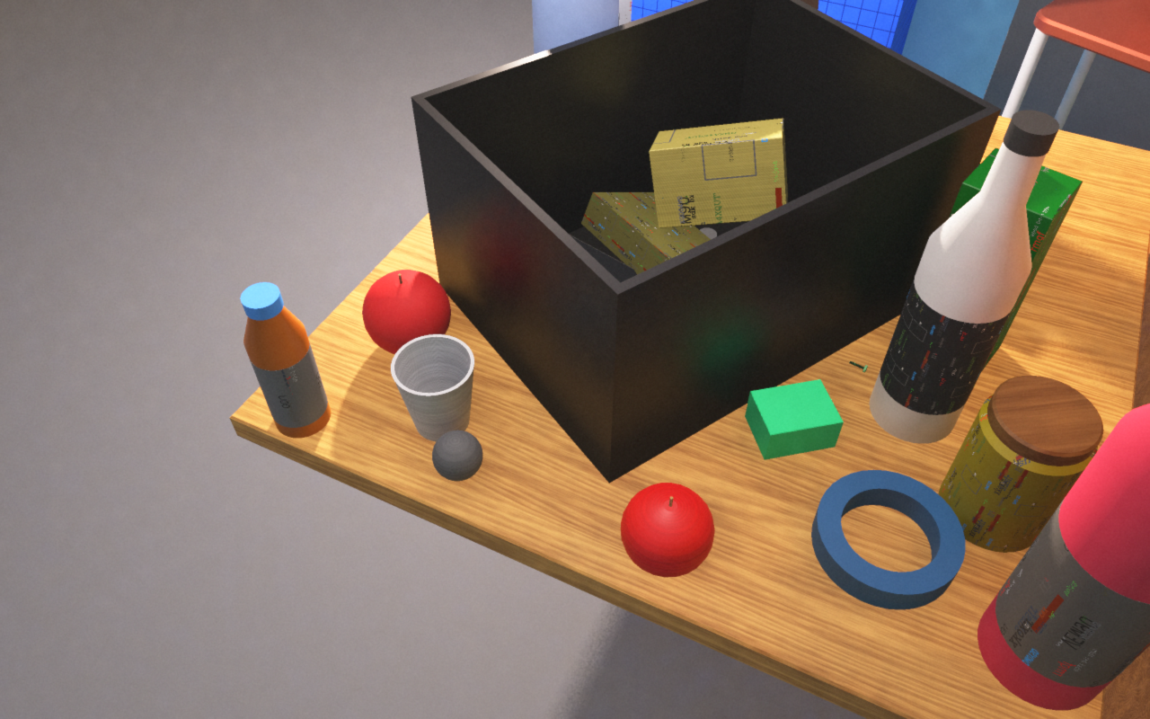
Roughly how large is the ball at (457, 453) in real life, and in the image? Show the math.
Real size ≈ 4.1 cm
Edge pixels: (457, 430), (457, 480)
Apparent size = 480 − 430 = 50 px
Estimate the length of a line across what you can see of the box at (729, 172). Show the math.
Real size ≈ 12.5 cm
Edge pixels: (653, 181), (785, 167)
Apparent size = √((785 − 653)² + (181 − 167)²) = 133 px
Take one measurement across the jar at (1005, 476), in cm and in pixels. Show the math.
Real size ≈ 14.2 cm
Edge pixels: (964, 536), (1069, 386)
Apparent size = √((1069 − 964)² + (536 − 386)²) = 183 px
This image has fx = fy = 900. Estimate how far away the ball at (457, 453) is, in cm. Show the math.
Distance = focal length × real size / apparent size = 900 × 4.1 / 50 = 73.8 cm
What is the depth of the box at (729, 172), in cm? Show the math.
Distance = focal length × real size / apparent size = 900 × 12.5 / 133 = 84.6 cm
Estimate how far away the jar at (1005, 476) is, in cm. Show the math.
Distance = focal length × real size / apparent size = 900 × 14.2 / 183 = 69.8 cm
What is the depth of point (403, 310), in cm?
81.3
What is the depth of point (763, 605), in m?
0.690
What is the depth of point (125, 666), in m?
1.370
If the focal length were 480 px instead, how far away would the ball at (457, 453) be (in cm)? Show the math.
Distance = focal length × real size / apparent size = 480 × 4.1 / 50 = 39.4 cm
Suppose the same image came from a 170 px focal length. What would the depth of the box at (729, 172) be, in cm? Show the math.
Distance = focal length × real size / apparent size = 170 × 12.5 / 133 = 16.0 cm
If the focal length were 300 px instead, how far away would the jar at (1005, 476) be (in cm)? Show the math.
Distance = focal length × real size / apparent size = 300 × 14.2 / 183 = 23.3 cm
